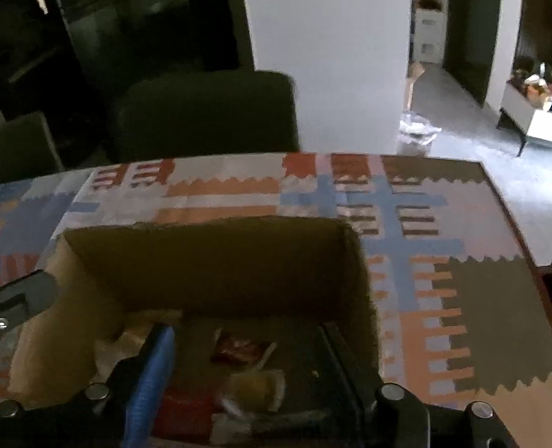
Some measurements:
Find a red packet and give the pixel.
Answer: (240, 349)
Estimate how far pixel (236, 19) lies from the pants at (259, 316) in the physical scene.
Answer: I can't tell, because I don't see any pants.
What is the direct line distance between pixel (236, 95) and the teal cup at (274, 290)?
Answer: I can't see the teal cup here.
